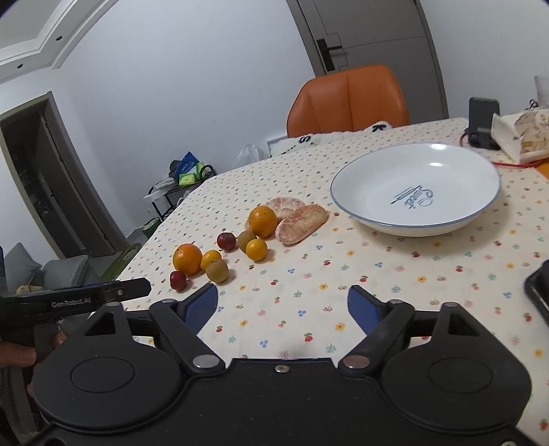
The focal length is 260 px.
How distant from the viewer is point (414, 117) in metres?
1.505

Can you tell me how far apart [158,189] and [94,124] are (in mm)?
1121

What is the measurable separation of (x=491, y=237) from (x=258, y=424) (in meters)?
0.254

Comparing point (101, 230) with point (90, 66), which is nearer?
point (90, 66)

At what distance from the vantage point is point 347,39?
129.4 cm

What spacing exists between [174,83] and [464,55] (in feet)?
6.500

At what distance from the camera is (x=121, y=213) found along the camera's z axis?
2477 millimetres

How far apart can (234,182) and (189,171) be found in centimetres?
155.2

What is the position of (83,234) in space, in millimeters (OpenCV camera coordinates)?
(-2474, 91, 2499)

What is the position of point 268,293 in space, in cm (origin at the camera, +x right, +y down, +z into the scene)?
(-1.3, 6.4, 24.3)

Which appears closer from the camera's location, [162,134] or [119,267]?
[162,134]

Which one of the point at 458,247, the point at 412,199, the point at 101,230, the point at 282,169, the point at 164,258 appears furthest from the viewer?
the point at 101,230

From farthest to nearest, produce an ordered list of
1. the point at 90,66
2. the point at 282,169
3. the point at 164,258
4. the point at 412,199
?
the point at 90,66
the point at 282,169
the point at 164,258
the point at 412,199

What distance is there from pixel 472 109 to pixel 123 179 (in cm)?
277.1

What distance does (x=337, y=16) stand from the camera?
1209mm

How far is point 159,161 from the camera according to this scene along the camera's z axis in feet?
6.783

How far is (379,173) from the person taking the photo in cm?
33.1

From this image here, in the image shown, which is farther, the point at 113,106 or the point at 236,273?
the point at 113,106

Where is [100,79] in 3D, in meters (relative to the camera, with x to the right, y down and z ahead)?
(-1.694, -1.374, 1.637)

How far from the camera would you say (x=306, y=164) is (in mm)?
506

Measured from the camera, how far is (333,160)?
1.567ft

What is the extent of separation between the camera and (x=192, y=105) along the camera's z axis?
5.708ft

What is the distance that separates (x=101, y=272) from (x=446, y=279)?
9.802ft
